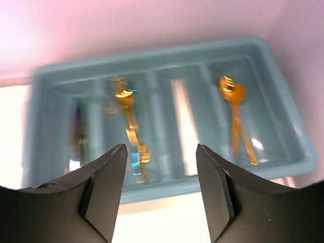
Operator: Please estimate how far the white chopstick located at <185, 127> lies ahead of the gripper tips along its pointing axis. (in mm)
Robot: 202 mm.
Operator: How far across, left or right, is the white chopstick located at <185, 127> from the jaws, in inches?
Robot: 2.1 in right, more or less.
